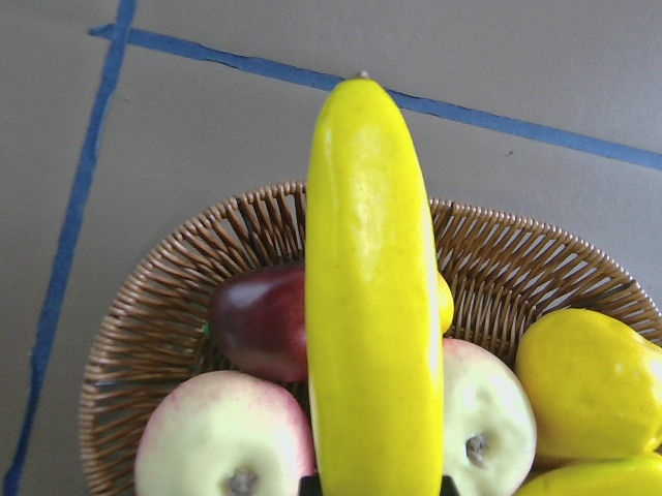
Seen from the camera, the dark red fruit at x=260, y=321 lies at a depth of 21.8cm.
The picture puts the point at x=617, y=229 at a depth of 30.2cm.
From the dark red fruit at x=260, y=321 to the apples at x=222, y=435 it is 5.0cm.
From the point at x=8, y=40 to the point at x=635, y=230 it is 39.4cm.
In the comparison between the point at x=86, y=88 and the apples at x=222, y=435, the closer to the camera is the apples at x=222, y=435.
